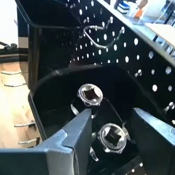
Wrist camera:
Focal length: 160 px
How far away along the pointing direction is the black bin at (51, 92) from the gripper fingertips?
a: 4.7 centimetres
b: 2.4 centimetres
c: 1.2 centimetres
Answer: a
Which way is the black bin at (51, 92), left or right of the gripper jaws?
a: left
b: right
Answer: a
